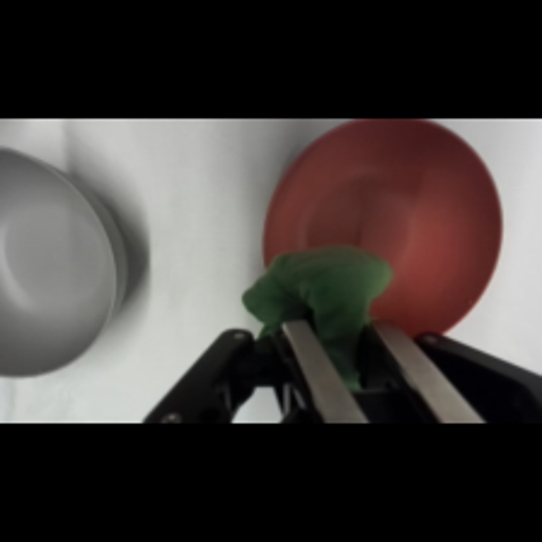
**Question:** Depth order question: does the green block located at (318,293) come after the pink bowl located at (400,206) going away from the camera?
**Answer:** nope

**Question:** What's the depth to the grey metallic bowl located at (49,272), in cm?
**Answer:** The grey metallic bowl located at (49,272) sits about 27.6 centimetres away.

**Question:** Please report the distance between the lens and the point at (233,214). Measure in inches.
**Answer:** Depth: 10.6 inches.

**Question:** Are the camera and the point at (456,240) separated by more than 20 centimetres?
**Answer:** yep

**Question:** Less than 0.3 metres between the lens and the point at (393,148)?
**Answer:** yep

